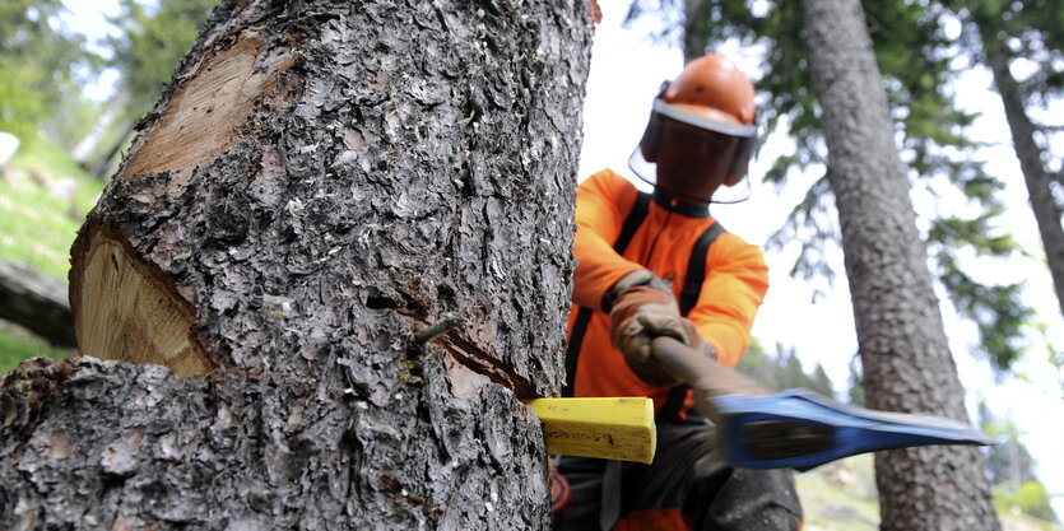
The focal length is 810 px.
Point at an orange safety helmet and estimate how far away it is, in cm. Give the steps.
Position in the image: (706, 111)
Opposite edges: (632, 154), (752, 85)
Apparent size = √((752 - 632)² + (154 - 85)²) = 138 px
Real size ≈ 30.3 cm
Depth = focal length × real size / apparent size = 810 × 30.3 / 138 = 177.8 cm
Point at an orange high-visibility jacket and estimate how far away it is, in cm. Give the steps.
Position in the image: (665, 261)
Opposite edges: (596, 175), (691, 404)
Apparent size = √((691 - 596)² + (404 - 175)²) = 248 px
Real size ≈ 46.8 cm
Depth = focal length × real size / apparent size = 810 × 46.8 / 248 = 152.9 cm
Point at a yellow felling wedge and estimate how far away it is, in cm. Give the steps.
Position in the image: (598, 427)
Opposite edges: (525, 403), (656, 434)
Apparent size = √((656 - 525)² + (434 - 403)²) = 135 px
Real size ≈ 14.6 cm
Depth = focal length × real size / apparent size = 810 × 14.6 / 135 = 87.6 cm
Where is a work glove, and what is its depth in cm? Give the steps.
Position in the image: (647, 324)
Opposite edges: (633, 273), (664, 386)
Apparent size = √((664 - 633)² + (386 - 273)²) = 117 px
Real size ≈ 18.7 cm
Depth = focal length × real size / apparent size = 810 × 18.7 / 117 = 129.5 cm
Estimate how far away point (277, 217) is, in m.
0.83
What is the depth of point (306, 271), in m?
0.81
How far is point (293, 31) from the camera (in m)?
0.95
